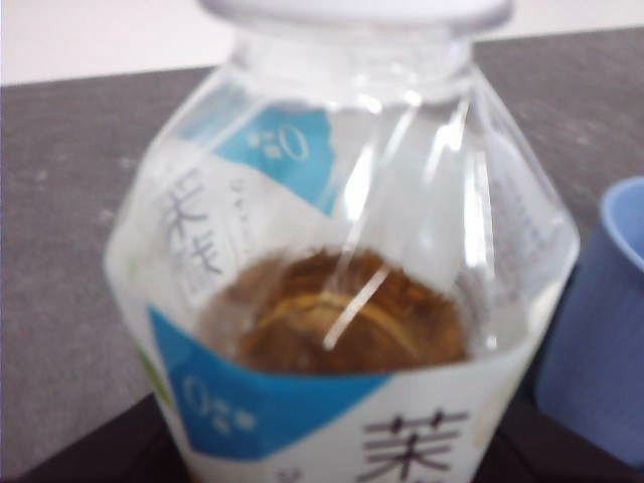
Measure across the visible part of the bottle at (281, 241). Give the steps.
Real span ≈ 33.1 cm
Edges: (110, 241), (578, 241)
Apparent span = 578 - 110 = 468 px
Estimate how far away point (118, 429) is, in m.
0.080
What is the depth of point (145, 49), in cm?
51.0
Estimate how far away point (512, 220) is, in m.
0.358
